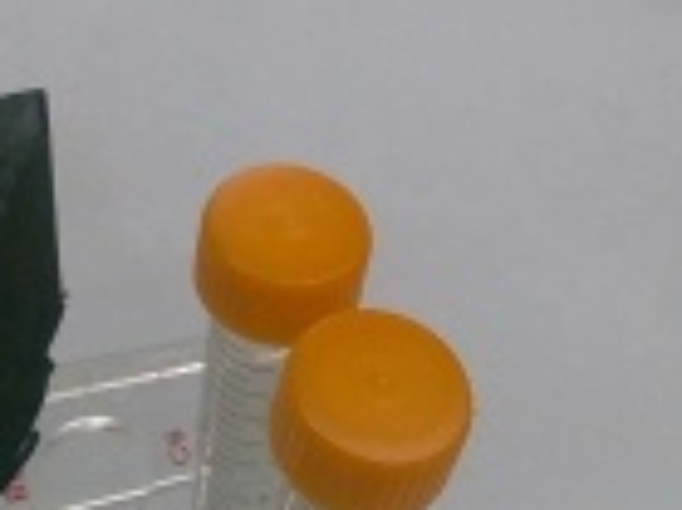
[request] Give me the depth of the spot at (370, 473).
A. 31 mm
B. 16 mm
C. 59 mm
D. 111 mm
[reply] D.
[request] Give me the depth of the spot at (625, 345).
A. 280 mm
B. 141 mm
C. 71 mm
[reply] A.
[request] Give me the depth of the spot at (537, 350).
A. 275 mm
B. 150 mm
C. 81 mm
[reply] A.
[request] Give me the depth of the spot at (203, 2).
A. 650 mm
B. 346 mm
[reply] B.
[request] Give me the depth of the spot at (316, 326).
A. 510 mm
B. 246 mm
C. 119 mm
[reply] C.
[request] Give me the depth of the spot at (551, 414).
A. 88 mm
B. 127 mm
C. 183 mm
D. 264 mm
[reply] D.
